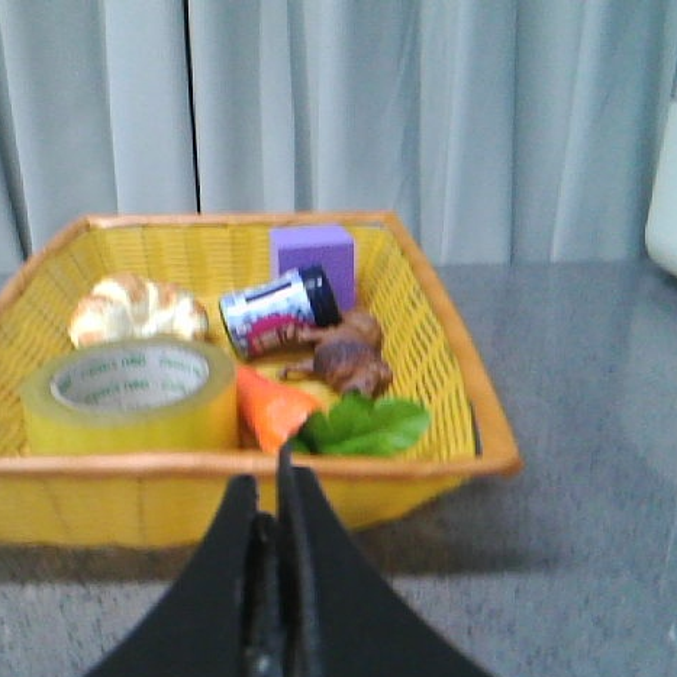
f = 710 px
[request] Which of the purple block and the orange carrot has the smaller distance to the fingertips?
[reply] The orange carrot
